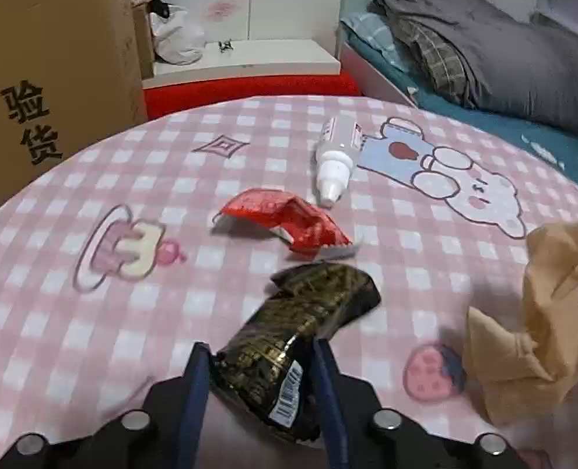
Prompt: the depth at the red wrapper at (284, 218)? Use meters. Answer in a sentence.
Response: Measured from the camera, the red wrapper at (284, 218) is 0.165 m away.

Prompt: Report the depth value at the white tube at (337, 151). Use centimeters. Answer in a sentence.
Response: The camera sees the white tube at (337, 151) at a depth of 19.1 cm.

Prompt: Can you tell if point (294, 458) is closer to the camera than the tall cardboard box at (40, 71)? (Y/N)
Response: Y

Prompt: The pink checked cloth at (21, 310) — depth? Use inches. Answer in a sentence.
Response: The camera sees the pink checked cloth at (21, 310) at a depth of 5.1 in.

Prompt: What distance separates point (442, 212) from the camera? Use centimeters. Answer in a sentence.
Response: Measured from the camera, point (442, 212) is 19.7 cm away.

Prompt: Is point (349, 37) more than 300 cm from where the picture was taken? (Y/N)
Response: N

